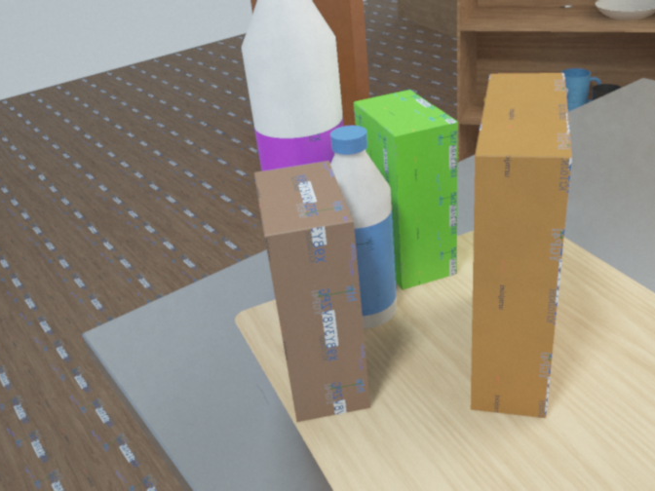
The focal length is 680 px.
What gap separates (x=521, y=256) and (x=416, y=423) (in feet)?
0.540

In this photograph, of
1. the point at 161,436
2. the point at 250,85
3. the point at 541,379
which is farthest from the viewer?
the point at 250,85

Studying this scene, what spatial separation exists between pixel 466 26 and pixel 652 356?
1498mm

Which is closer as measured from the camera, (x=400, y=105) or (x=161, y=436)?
(x=161, y=436)

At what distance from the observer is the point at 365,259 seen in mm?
589

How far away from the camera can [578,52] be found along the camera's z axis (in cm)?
201.8

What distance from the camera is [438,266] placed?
67.4 centimetres

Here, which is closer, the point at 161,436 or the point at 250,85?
the point at 161,436

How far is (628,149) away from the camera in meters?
0.892

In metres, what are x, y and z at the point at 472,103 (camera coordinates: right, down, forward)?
(0.457, -0.448, 2.131)

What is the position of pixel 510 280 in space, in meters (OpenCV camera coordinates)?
(0.124, 0.023, 0.457)

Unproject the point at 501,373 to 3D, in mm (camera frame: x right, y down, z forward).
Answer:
(130, 96, 502)

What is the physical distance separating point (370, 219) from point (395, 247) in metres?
0.098

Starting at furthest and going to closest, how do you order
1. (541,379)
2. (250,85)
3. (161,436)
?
(250,85)
(161,436)
(541,379)

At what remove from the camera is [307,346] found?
50.0cm

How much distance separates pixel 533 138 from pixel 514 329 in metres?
0.137

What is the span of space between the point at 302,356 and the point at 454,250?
0.235 meters

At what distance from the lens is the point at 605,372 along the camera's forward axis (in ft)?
1.806

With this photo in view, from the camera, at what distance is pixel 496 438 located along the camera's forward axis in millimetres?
504

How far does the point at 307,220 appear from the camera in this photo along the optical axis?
1.500ft

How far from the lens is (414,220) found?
25.11 inches

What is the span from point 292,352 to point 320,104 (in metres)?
0.246
